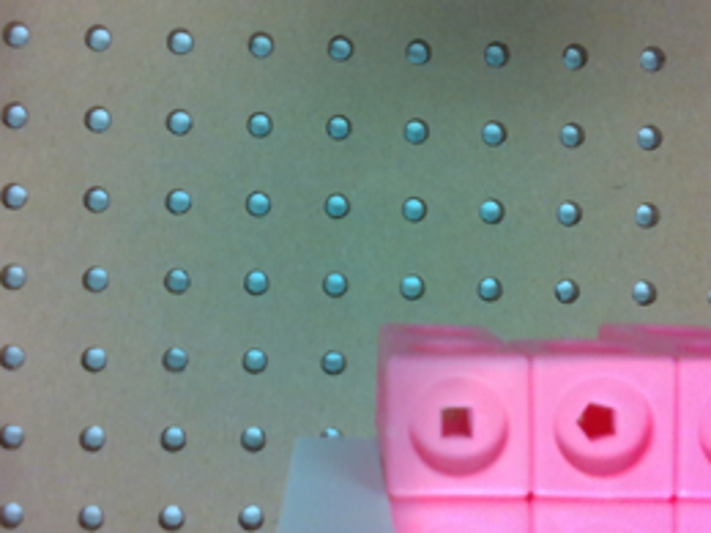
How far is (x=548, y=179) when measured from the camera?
0.893 ft

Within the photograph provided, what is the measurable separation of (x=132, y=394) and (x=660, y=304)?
6.81 inches

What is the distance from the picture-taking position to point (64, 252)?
10.49 inches

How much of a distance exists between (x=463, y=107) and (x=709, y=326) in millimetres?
108

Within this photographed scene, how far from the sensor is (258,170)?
0.268 m

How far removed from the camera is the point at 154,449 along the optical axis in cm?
27.0

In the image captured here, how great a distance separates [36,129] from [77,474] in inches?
4.30

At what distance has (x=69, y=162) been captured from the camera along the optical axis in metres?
0.266

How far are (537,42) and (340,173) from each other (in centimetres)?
7.7

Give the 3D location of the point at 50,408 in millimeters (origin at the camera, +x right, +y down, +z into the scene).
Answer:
(-96, 45, 268)

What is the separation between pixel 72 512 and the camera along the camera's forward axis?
269mm

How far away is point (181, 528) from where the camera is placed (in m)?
0.271

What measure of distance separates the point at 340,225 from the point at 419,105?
0.047 meters

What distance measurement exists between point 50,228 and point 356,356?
105 millimetres

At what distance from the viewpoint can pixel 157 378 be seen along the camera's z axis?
26.9cm

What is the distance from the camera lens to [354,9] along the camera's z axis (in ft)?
0.877

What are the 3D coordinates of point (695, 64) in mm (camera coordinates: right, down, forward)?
(111, -66, 273)

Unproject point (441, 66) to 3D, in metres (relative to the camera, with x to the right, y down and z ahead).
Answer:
(0.028, -0.064, 0.269)
